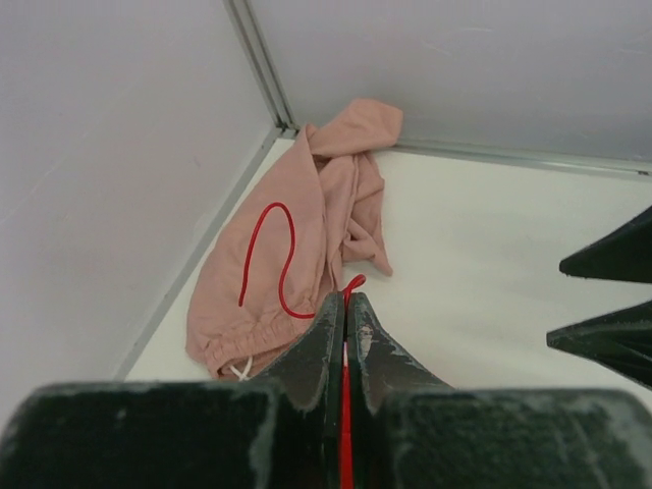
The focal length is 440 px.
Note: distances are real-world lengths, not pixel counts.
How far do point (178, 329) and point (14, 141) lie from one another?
0.29 metres

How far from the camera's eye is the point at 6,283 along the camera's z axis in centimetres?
47.1

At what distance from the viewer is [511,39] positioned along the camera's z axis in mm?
572

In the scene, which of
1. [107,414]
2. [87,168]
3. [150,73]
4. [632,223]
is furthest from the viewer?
[150,73]

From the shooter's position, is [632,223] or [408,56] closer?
[632,223]

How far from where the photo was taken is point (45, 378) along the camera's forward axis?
52.6 centimetres

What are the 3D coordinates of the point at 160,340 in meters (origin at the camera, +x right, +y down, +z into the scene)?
(-0.226, 0.132, 0.617)

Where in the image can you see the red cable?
[290,254]

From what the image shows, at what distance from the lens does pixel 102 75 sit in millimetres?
525

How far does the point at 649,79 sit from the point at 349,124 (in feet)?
1.36

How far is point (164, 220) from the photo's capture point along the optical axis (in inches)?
25.49

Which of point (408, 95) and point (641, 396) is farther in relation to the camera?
point (408, 95)

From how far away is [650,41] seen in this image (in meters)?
0.51

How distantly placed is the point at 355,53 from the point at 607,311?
50.9 centimetres

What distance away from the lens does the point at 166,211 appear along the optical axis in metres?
0.65

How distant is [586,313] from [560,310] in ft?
0.09

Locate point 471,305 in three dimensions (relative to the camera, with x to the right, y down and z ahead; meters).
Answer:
(0.179, 0.075, 0.531)

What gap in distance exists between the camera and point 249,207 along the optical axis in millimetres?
667
